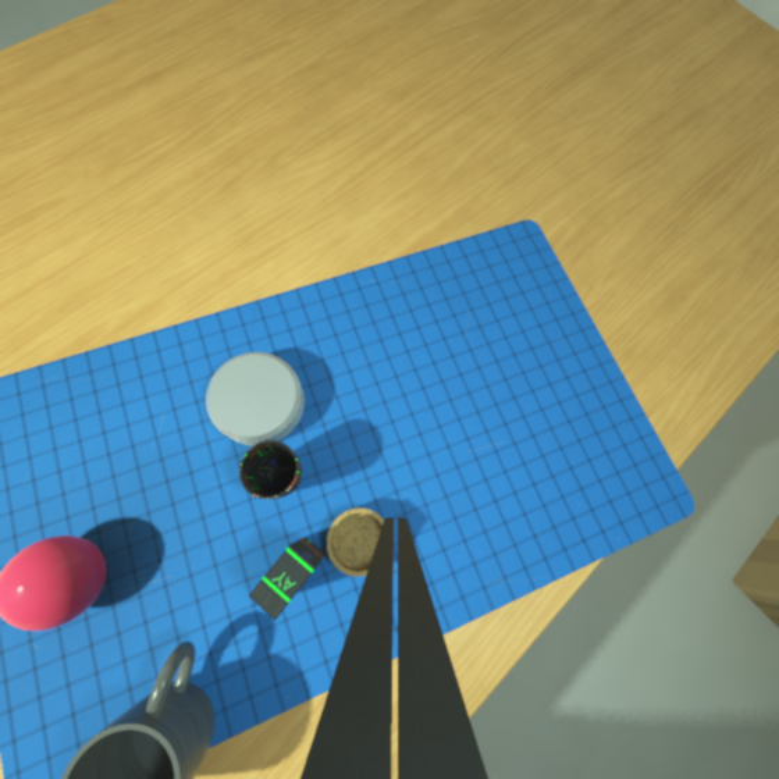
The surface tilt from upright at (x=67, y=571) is 42°.
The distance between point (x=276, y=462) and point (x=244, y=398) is 6.7 centimetres.
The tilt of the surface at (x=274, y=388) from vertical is 90°.
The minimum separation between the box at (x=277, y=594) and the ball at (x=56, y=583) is 12.9 centimetres.
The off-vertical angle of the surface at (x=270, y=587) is 90°.
